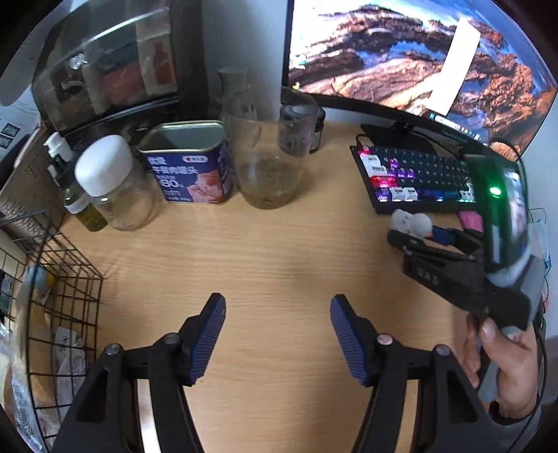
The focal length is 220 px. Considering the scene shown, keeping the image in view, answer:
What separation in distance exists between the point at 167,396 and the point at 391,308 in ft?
0.72

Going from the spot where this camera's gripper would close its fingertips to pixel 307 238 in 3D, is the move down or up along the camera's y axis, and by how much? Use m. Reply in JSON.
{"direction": "up", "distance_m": 0.034}

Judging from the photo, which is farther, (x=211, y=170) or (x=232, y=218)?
(x=232, y=218)

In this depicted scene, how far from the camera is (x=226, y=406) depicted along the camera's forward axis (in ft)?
0.48

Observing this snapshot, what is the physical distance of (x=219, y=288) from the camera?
20.3cm

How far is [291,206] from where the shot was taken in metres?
0.26

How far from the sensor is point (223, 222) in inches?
9.45

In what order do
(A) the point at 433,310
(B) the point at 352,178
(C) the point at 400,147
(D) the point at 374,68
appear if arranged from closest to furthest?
1. (D) the point at 374,68
2. (A) the point at 433,310
3. (B) the point at 352,178
4. (C) the point at 400,147

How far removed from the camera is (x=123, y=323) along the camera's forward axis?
6.80 inches

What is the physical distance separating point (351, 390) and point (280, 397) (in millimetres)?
68

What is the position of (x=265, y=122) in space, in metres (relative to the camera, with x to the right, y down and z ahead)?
(-0.008, -0.085, 0.143)

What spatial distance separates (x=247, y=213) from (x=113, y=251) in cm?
18.0

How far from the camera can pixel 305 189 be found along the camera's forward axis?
27.1 centimetres

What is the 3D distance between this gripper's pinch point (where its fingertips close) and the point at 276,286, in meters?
0.08

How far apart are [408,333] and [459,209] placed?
24.4 centimetres

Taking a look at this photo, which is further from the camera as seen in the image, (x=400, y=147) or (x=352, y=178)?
(x=400, y=147)

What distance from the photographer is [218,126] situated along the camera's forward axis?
0.20 metres

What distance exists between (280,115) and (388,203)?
0.17 m

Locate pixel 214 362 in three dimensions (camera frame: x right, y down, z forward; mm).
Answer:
(-57, 115, 166)

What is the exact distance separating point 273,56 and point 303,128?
0.756 ft

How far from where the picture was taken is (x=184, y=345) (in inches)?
2.78

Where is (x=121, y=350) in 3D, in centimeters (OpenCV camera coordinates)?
(-6.4, 4.7, 6.2)

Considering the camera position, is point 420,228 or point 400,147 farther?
point 400,147

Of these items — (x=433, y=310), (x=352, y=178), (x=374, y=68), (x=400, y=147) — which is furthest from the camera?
(x=400, y=147)

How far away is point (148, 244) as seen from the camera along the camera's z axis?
8.67 inches

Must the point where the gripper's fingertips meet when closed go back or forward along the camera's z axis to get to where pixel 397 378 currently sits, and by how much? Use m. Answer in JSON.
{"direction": "back", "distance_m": 0.081}

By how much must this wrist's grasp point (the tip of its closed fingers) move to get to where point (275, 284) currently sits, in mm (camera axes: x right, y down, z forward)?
(-1, 12, 77)
